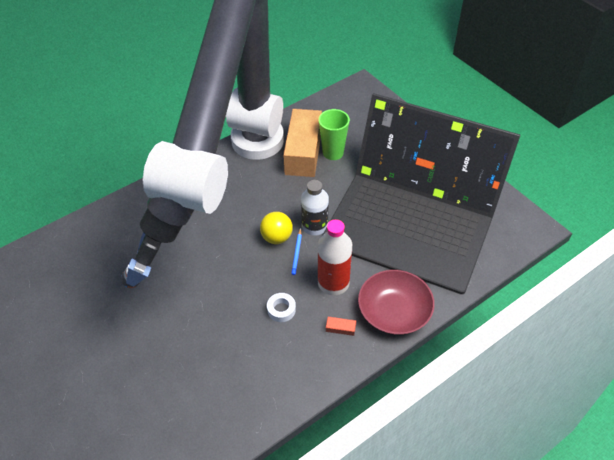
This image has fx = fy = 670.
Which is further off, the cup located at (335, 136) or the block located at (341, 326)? The cup is farther.
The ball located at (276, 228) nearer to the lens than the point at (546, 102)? Yep
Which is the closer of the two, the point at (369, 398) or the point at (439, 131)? The nearer one is the point at (439, 131).
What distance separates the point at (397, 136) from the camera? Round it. Somewhere near 1.4m.
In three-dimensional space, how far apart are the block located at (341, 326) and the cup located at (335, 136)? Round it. Around 0.4m.
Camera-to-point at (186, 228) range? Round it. The depth is 1.4m.
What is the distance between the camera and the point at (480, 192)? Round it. Approximately 1.4m.
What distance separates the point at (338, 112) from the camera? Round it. Close to 1.5m.
